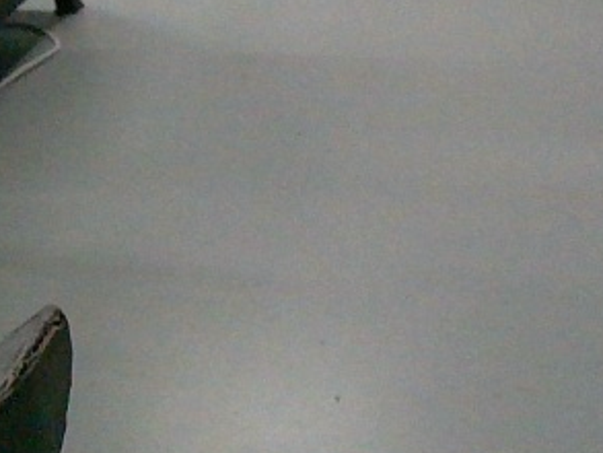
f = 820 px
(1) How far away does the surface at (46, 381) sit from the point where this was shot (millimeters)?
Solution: I'd estimate 93 millimeters.
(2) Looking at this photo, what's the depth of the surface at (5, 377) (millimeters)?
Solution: Its depth is about 86 millimeters.
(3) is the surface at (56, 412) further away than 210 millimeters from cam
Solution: no
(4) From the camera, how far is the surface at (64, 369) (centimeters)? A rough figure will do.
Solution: 10 centimeters or so.
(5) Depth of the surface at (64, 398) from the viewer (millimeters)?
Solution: It's roughly 101 millimeters from the lens.
